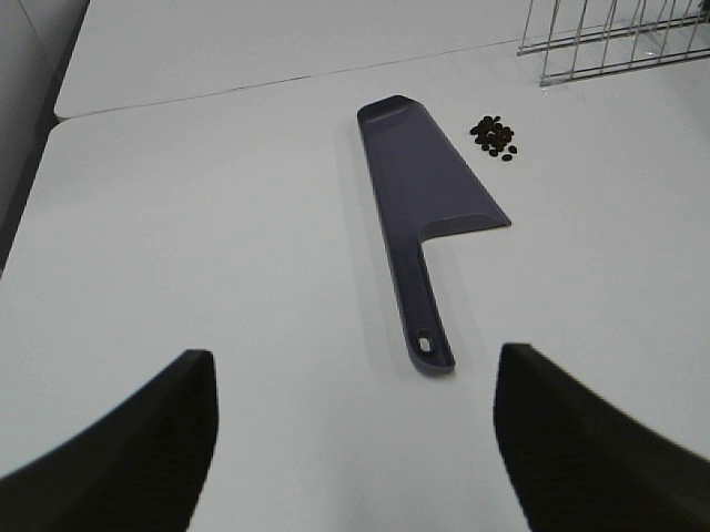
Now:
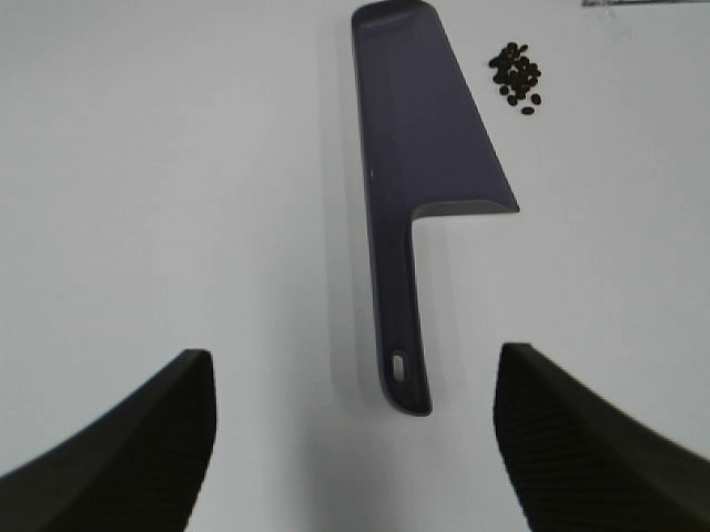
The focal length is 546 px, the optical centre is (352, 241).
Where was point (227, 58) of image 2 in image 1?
[267, 156]
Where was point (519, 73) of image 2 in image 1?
[496, 135]
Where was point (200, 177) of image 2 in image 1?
[249, 232]
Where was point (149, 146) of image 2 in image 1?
[210, 218]
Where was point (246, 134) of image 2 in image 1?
[284, 200]
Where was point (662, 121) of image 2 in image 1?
[623, 150]
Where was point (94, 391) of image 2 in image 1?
hidden
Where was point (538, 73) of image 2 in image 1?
[511, 133]
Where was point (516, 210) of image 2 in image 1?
[508, 223]
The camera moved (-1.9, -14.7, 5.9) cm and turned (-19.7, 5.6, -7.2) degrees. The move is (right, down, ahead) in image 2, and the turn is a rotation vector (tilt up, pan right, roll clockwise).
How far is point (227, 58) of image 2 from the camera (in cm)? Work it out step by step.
Match in image 1: (267, 156)
Lens distortion: small
Corrected for the turn = (267, 156) rotated by (19.7, -5.6, 7.2) degrees = (222, -76)
Shift in y = -76 − 58 = -134 px
Pixels from centre = -76 − 241 = -317 px
Depth = (focal length × move down − pixels from centre × move ahead) / shift = (546 × (-14.7) − (-317) × 5.9) / (-134) = (-8026.2 − (-1870.3)) / (-134) = -6155.9 / (-134) = 45.9 cm
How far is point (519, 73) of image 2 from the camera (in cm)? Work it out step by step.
Match in image 1: (496, 135)
Lens distortion: small
Corrected for the turn = (496, 135) rotated by (19.7, -5.6, 7.2) degrees = (481, -58)
Shift in y = -58 − 73 = -131 px
Pixels from centre = -58 − 241 = -299 px
Depth = (focal length × move down − pixels from centre × move ahead) / shift = (546 × (-14.7) − (-299) × 5.9) / (-131) = (-8026.2 − (-1764.1)) / (-131) = -6262.1 / (-131) = 47.8 cm
